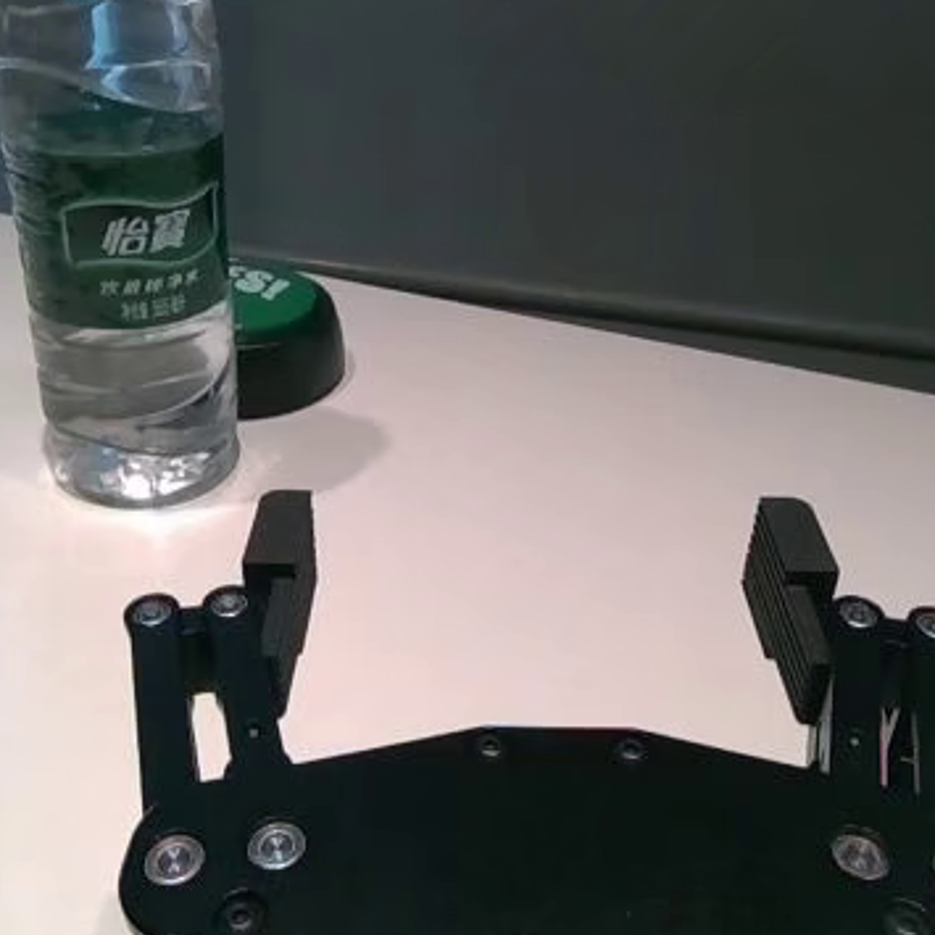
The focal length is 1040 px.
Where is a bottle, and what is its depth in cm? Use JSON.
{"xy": [104, 43], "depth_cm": 25.4}
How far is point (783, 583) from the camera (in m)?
0.159
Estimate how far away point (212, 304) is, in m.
0.305
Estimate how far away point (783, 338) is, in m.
0.798
